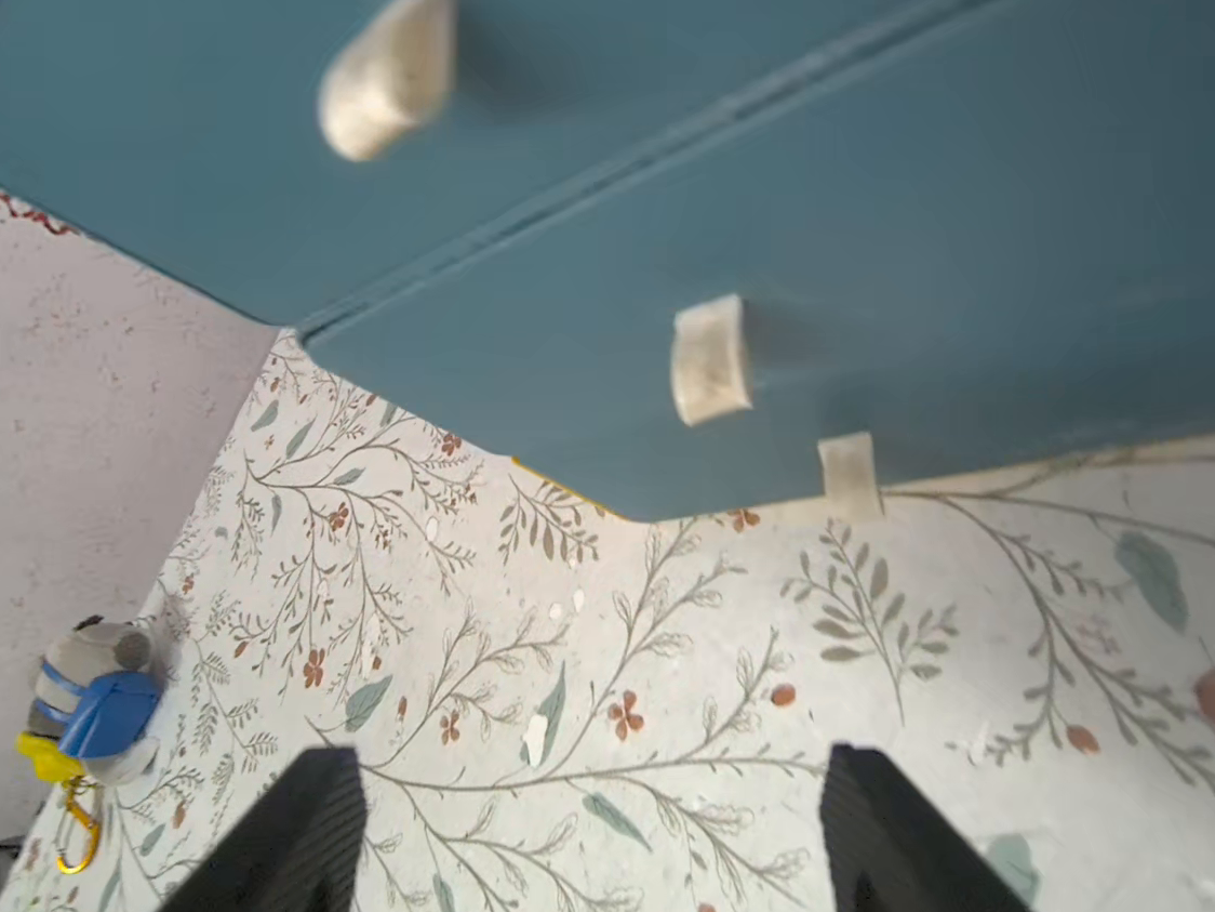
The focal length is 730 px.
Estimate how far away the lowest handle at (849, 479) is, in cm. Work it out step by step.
Physical size: about 2.1 cm
Edge pixels: (842, 436), (856, 520)
Size in the image = sqrt((856 - 842)^2 + (520 - 436)^2) = 85 px
Depth = focal length * physical size / size in the image = 730 * 2.1 / 85 = 18.0 cm
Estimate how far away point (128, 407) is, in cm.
59.3
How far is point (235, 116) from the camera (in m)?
0.114
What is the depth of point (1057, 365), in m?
0.152
